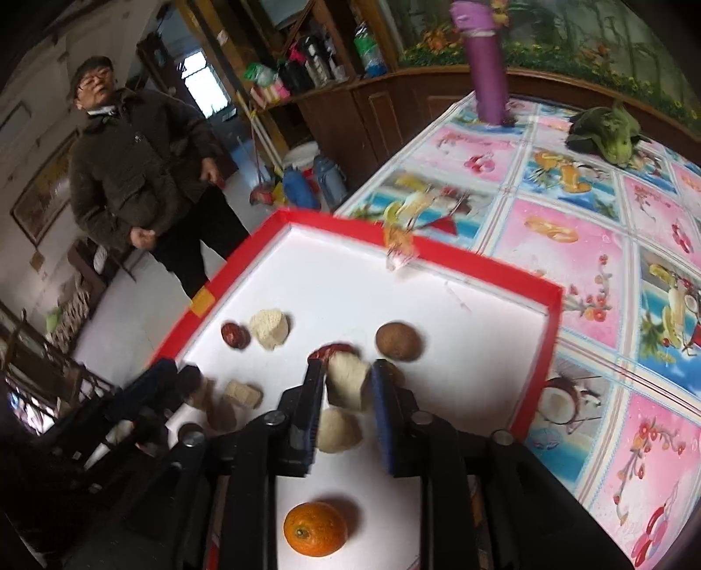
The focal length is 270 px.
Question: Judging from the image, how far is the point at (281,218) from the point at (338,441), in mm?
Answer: 215 millimeters

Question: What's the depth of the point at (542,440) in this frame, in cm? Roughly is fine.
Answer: About 11 centimeters from the camera.

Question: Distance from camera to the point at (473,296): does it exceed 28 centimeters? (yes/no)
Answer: No.

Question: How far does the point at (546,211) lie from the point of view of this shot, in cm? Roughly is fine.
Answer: The point at (546,211) sits about 20 centimeters away.

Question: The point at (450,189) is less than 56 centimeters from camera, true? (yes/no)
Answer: Yes.

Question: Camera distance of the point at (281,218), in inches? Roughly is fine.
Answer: I'd estimate 10 inches.

